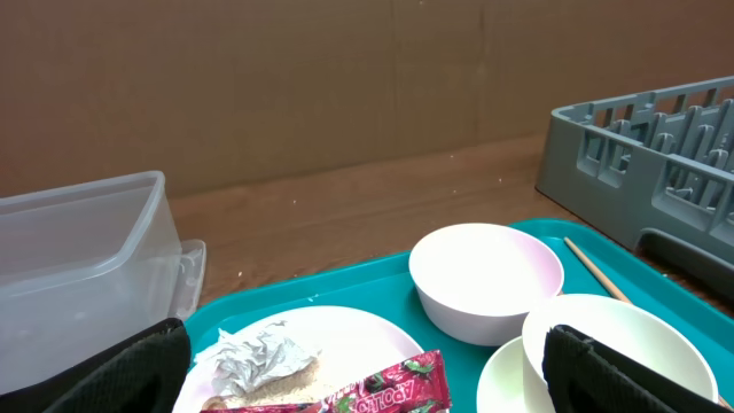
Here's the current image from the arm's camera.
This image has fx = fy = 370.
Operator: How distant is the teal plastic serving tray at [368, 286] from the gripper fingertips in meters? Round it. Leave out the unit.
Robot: 0.27
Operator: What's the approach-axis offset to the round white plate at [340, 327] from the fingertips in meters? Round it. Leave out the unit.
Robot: 0.16
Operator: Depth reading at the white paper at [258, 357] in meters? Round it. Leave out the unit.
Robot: 0.25
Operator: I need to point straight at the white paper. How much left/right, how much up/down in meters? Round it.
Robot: left: 0.07, then down: 0.13
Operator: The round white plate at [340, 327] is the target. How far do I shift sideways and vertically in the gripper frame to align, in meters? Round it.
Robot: left: 0.02, then down: 0.15
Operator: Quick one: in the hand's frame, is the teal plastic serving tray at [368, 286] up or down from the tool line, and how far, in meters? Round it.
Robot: down: 0.16
